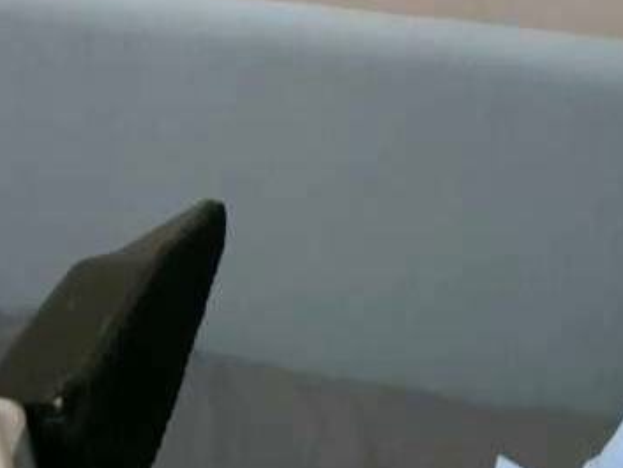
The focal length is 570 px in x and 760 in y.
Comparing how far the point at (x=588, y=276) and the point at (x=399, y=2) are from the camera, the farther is the point at (x=399, y=2).
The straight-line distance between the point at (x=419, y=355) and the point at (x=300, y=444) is 23.4 cm.
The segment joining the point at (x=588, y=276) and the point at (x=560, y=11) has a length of 29.3 cm.
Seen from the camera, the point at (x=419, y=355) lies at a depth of 80.5 cm.
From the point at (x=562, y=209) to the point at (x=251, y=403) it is 43.2 cm.
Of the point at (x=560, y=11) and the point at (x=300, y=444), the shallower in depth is the point at (x=300, y=444).
